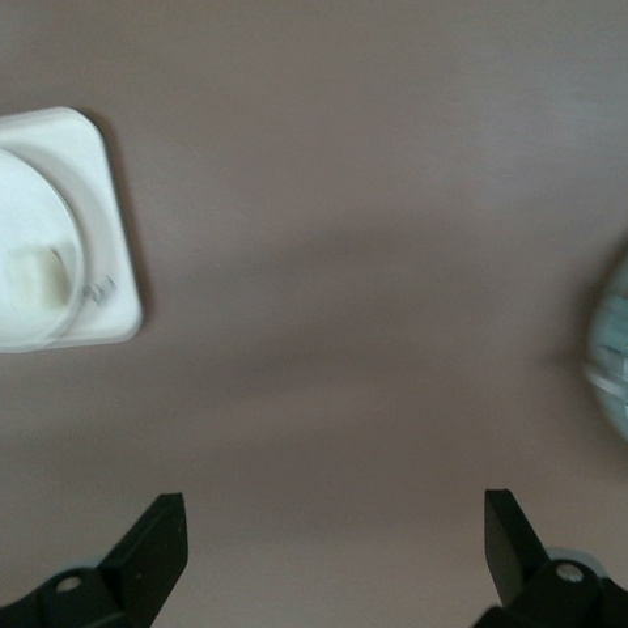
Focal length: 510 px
1. Check the distance from my fingertips to the tray located at (x=111, y=261). [inches] Return JSON.
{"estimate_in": 16.7}
